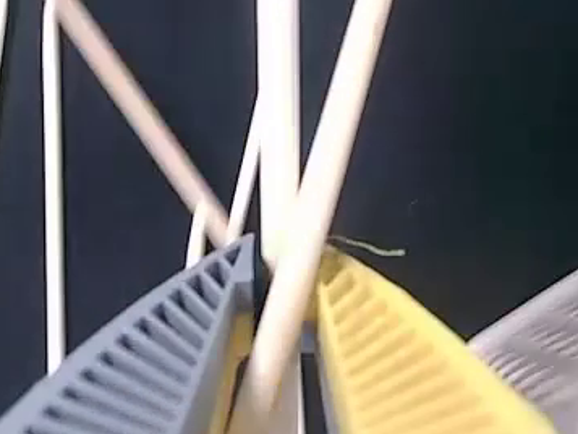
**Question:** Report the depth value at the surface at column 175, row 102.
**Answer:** 13.0 in

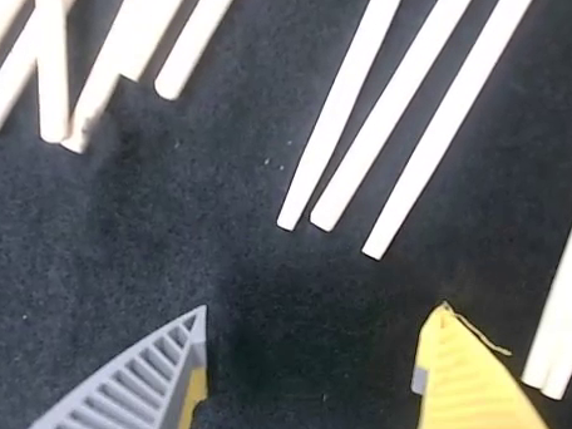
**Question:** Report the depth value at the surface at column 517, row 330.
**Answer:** 5.3 in

